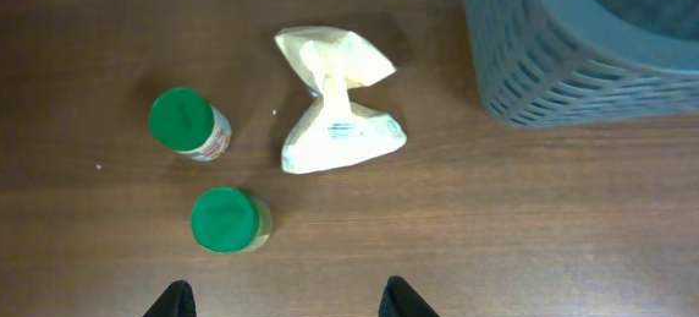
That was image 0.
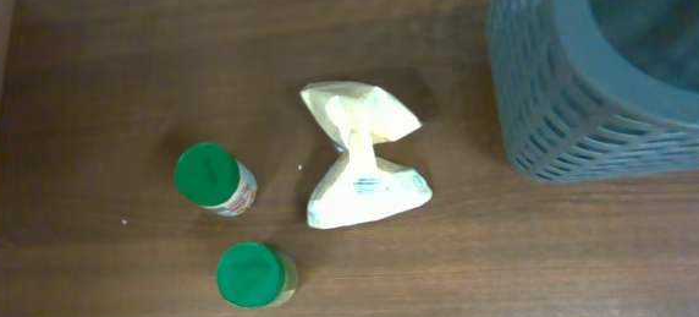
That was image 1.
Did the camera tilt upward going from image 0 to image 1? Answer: yes
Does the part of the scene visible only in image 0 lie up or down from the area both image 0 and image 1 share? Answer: down
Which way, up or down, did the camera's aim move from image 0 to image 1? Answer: up
